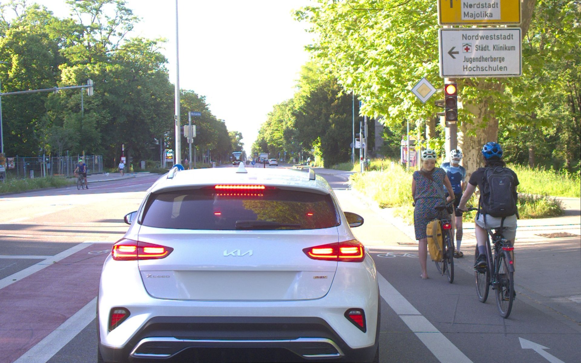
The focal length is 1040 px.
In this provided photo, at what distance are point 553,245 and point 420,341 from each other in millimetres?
9103

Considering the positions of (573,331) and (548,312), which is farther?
(548,312)

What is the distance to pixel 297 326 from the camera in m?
6.08

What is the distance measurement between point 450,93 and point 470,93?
1.79ft

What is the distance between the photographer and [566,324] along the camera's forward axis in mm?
10189

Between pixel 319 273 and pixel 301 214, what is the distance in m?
0.52

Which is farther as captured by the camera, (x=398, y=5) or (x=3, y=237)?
(x=398, y=5)

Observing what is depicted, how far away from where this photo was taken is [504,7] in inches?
876

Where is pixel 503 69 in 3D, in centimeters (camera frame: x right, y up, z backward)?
(462, 232, -2230)

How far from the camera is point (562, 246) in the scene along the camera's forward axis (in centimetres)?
1727

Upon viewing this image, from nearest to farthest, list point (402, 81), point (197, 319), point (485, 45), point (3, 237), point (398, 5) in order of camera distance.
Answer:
point (197, 319)
point (3, 237)
point (485, 45)
point (402, 81)
point (398, 5)

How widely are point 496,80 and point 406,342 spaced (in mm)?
16928

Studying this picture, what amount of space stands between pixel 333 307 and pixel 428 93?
54.7 feet

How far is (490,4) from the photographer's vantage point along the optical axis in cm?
2220

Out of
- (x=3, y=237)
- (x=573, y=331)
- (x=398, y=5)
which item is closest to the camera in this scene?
(x=573, y=331)

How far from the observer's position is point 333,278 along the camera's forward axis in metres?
6.19

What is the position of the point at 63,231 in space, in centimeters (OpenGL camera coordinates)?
(-475, -113, -2186)

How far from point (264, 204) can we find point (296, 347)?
94 cm

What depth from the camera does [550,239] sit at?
61.5 ft

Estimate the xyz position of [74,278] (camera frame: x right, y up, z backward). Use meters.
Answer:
(-2.80, -1.30, -13.53)

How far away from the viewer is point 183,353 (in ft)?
20.1

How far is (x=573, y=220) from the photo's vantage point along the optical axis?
76.0ft

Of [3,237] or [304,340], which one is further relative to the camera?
[3,237]
